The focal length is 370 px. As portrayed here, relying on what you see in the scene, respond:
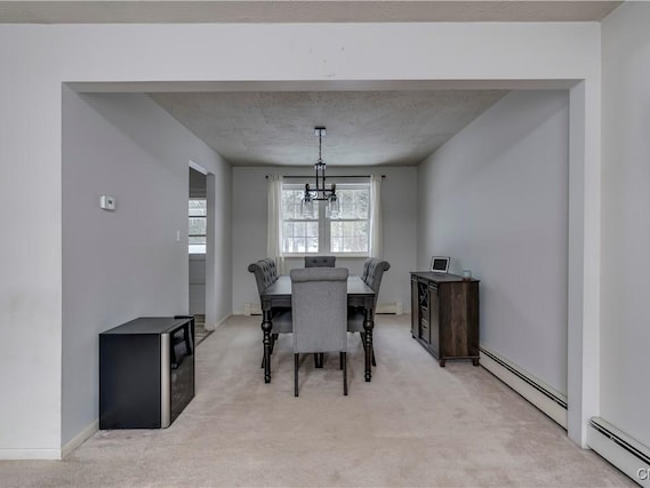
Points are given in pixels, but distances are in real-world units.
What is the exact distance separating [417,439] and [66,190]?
8.09 ft

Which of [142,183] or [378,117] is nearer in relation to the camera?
[142,183]

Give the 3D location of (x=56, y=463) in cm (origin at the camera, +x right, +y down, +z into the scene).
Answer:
(-144, 117, 194)

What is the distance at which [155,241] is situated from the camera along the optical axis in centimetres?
311

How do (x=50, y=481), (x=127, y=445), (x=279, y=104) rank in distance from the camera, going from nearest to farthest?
(x=50, y=481) → (x=127, y=445) → (x=279, y=104)

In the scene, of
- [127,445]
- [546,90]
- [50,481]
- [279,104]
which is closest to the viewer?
[50,481]

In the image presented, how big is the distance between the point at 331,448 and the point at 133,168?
2.35 meters

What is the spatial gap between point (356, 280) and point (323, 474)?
7.75 ft

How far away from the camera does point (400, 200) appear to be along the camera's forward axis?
609 cm

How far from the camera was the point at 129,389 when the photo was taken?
7.52 feet

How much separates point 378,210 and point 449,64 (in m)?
3.91

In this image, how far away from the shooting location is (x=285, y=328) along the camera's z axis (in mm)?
3237

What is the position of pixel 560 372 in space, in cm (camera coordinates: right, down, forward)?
(153, 83, 243)

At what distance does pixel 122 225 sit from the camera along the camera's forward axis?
257 cm

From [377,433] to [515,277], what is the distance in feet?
5.46

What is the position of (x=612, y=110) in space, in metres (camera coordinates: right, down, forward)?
(1.51, -0.70, 1.97)

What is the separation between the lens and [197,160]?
4.20m

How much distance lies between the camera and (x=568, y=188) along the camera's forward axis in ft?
7.64

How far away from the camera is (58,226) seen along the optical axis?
77.9 inches

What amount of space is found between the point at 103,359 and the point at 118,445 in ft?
1.67

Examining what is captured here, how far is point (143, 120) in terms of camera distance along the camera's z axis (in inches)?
113

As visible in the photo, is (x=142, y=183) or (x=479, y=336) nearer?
(x=142, y=183)

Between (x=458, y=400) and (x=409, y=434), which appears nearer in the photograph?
(x=409, y=434)
